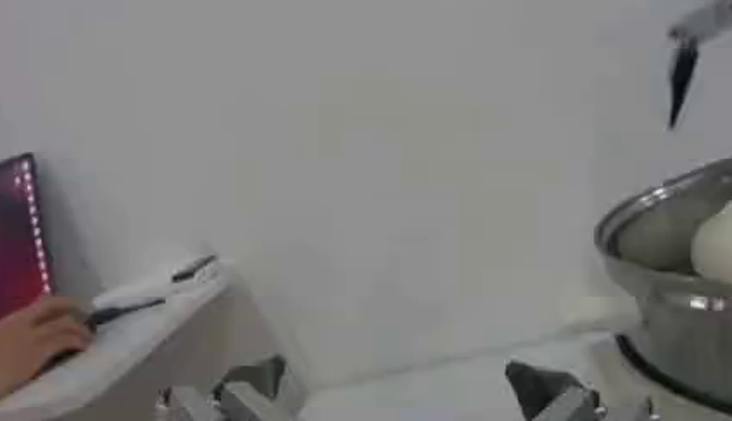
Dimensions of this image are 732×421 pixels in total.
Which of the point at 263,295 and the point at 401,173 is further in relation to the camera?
the point at 263,295

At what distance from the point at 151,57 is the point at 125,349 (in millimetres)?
408

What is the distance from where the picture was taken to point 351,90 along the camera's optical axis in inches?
28.76

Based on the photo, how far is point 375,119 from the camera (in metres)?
0.73

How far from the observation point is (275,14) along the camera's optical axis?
0.73 m

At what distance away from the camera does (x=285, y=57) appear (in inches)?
29.19

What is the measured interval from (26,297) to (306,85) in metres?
0.51

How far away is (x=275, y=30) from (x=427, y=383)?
49.7 cm

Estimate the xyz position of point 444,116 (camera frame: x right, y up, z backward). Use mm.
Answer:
(98, 117, -711)

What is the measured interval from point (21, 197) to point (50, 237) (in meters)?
0.08

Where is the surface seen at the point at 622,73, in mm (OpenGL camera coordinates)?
(295, 158, -656)

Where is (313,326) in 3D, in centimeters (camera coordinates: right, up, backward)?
(-7.5, -16.6, -80.9)

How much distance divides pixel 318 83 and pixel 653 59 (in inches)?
15.66

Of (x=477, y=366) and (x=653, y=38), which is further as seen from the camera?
(x=477, y=366)

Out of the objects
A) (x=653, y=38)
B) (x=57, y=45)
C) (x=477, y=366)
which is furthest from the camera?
(x=57, y=45)

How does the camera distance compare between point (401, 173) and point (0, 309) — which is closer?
point (401, 173)

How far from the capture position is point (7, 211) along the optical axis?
83.7cm

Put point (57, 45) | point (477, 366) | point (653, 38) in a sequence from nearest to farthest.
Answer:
point (653, 38)
point (477, 366)
point (57, 45)

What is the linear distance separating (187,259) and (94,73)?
0.960 feet

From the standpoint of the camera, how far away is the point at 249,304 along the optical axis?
32.43 inches

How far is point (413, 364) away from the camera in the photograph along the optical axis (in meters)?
0.79

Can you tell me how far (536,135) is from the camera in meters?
0.69

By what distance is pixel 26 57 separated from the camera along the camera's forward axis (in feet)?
2.71
